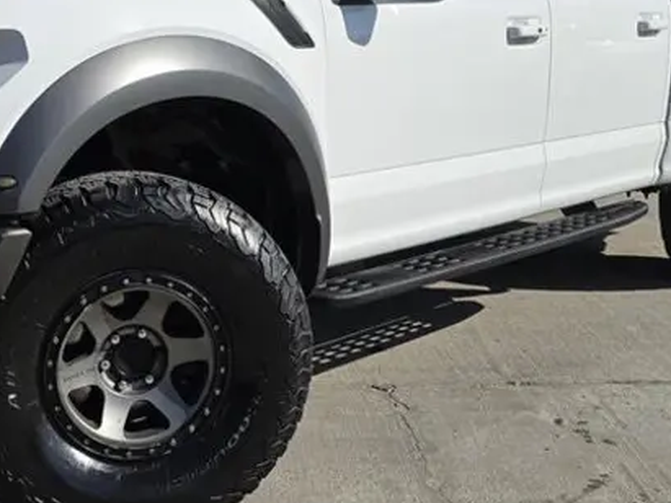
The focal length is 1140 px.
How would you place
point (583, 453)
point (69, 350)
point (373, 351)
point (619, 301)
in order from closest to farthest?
point (69, 350), point (583, 453), point (373, 351), point (619, 301)

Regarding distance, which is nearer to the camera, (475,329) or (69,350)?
(69,350)

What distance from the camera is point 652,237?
7.44 meters

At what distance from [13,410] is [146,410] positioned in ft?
1.36

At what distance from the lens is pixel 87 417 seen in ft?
9.96

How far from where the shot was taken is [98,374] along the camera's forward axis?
9.83ft

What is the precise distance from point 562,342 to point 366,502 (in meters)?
1.91

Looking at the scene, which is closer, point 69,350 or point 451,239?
point 69,350

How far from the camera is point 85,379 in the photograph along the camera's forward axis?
297cm

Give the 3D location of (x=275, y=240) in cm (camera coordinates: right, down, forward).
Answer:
(-19, -3, 345)

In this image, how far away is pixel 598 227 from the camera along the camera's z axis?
4793mm

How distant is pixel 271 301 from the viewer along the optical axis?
307 centimetres

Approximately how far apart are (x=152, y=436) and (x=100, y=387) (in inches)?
7.7

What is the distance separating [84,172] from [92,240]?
0.54m

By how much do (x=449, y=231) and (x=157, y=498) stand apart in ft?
5.13

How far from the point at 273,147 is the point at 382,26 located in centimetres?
60

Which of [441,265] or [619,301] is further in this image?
[619,301]

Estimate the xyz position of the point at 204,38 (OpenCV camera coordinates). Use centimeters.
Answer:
(-36, -58, 306)

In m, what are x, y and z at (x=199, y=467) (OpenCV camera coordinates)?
(-0.37, 0.58, 3.08)

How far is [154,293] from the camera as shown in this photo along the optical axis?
2.97 metres

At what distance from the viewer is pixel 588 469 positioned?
3713 millimetres

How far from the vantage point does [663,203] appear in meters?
6.03

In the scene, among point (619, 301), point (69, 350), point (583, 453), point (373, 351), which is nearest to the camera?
point (69, 350)
